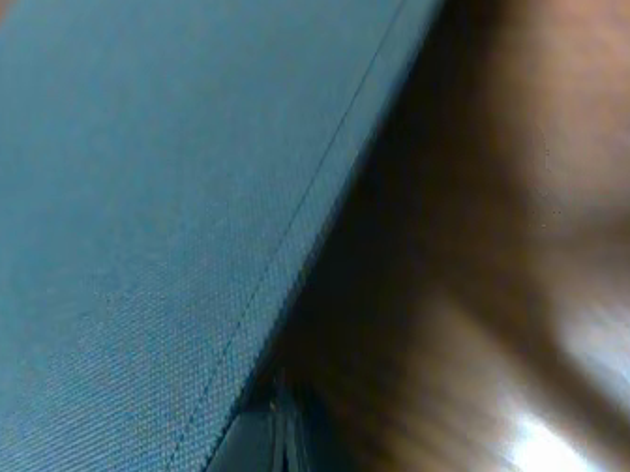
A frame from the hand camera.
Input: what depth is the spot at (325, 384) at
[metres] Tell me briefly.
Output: 0.14m from the camera.
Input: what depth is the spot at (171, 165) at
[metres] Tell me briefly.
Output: 0.13m from the camera.
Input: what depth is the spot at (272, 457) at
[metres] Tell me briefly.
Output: 0.07m from the camera.
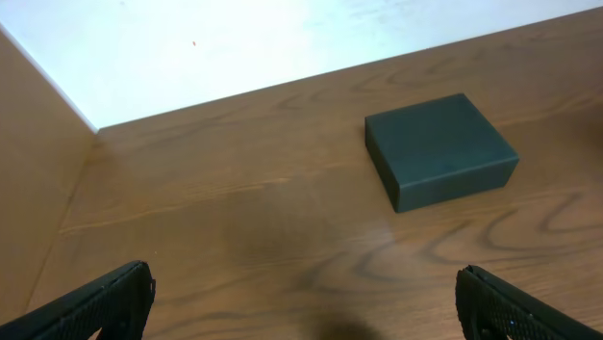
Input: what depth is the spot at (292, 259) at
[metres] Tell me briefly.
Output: 0.54m from the camera.
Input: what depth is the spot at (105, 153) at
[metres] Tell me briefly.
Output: 0.82m from the camera.
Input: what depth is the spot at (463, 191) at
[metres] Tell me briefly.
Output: 0.54m from the camera.
